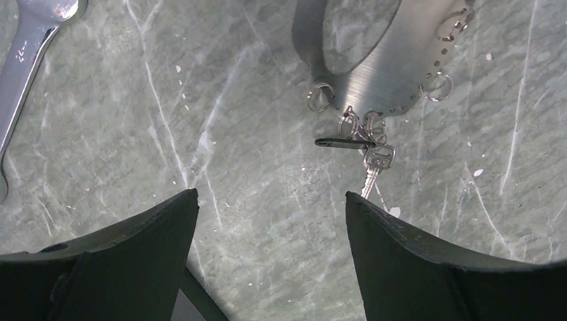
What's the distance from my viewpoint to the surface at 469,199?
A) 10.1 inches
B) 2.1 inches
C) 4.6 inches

A) 10.1 inches

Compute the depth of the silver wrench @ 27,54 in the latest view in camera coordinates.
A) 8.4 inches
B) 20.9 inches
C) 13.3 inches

A) 8.4 inches

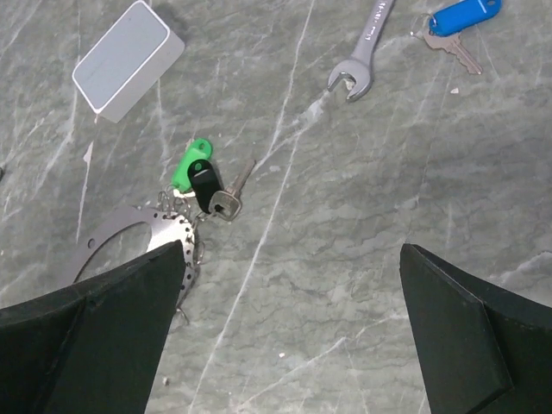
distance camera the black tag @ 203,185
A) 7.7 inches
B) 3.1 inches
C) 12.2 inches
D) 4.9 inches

C) 12.2 inches

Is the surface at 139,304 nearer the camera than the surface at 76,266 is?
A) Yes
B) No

A) Yes

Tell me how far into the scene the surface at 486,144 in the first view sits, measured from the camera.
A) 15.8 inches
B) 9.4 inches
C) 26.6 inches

B) 9.4 inches

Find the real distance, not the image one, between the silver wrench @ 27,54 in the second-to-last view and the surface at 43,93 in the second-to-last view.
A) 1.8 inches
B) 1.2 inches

B) 1.2 inches

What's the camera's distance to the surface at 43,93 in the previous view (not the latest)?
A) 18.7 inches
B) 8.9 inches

B) 8.9 inches

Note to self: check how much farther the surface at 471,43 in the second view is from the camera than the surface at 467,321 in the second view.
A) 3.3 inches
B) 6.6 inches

B) 6.6 inches

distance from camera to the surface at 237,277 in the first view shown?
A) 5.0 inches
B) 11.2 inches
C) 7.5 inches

B) 11.2 inches

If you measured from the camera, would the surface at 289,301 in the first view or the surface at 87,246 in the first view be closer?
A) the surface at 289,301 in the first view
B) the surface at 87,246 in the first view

B) the surface at 87,246 in the first view

